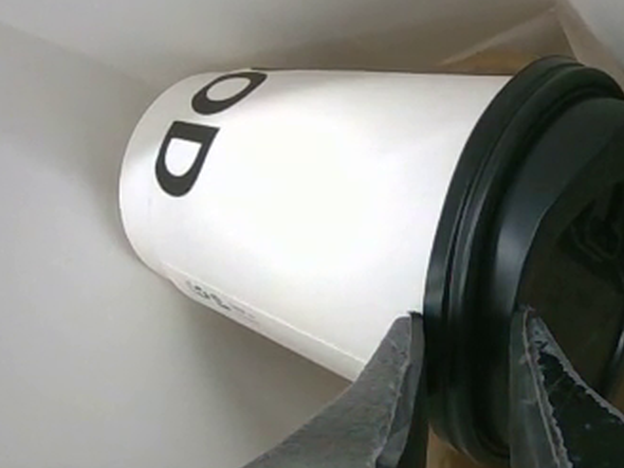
Prompt: What's the camera depth reading for the surface at (560, 324), in centimetres?
Response: 15.4

Prompt: depth of the surface at (256, 220)
(Unit: centimetres)
Response: 18.1

Prompt: What's nearer the camera in this picture, the surface at (440, 55) or the surface at (236, 74)?
Response: surface at (236, 74)

Prompt: What's the depth to the surface at (611, 459), in centimetres?
Response: 7.8

Prompt: Pick the nearer of the surface at (420, 362) and the surface at (122, 71).
Response: surface at (420, 362)

